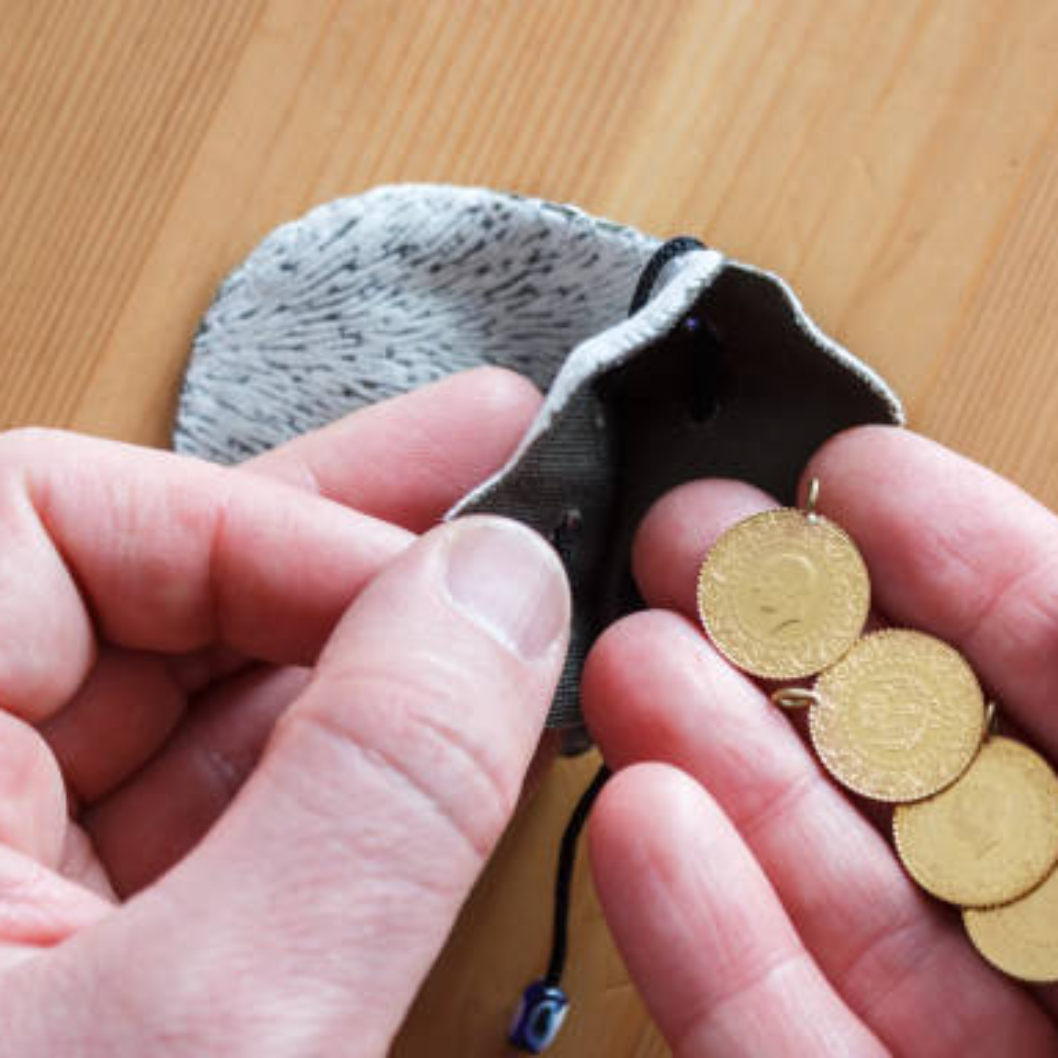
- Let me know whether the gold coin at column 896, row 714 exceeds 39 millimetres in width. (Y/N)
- N
